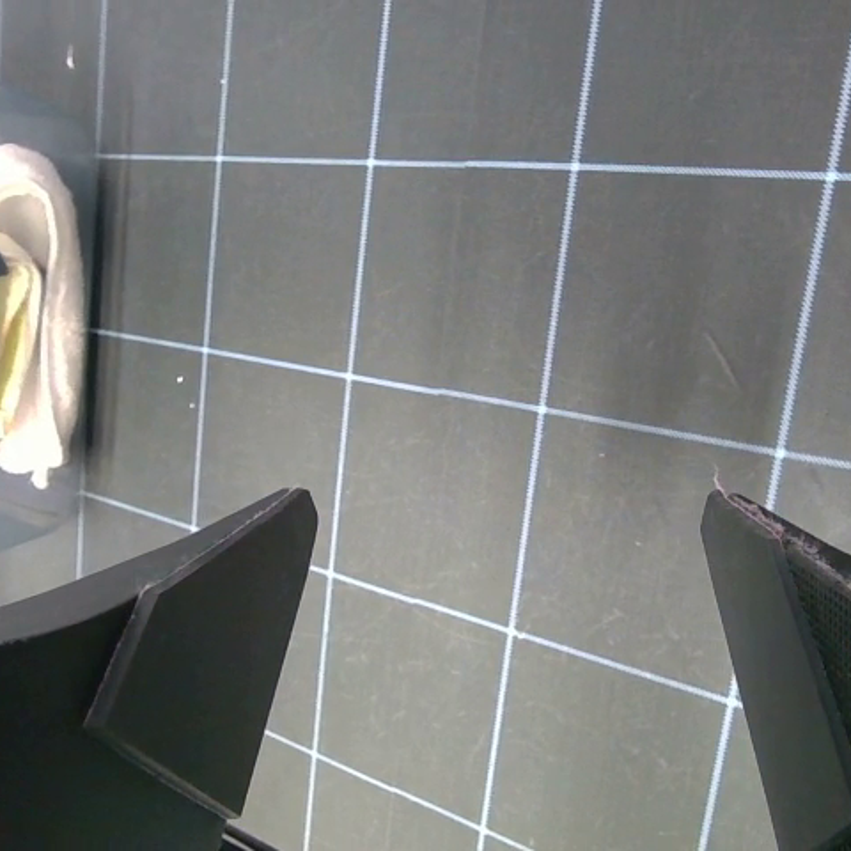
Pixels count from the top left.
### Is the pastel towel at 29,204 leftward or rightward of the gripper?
Left.

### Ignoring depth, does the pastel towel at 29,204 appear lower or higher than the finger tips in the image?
Higher.

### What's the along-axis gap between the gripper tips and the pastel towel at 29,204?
Around 26.1 centimeters.

